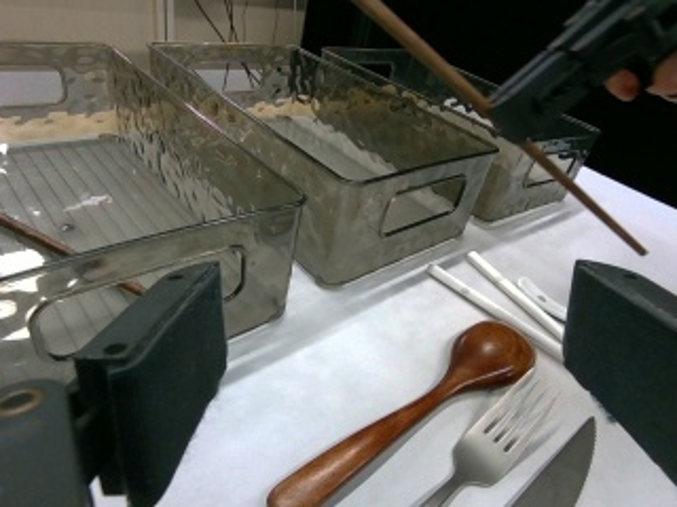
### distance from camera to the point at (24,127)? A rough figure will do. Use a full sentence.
The point at (24,127) sits 0.36 m from the camera.

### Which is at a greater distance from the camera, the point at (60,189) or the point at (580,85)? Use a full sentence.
In terms of distance to the camera, between the point at (60,189) and the point at (580,85) the larger belongs to the point at (60,189).

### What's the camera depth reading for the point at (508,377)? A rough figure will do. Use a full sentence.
The point at (508,377) lies at roughly 0.24 m from the camera.

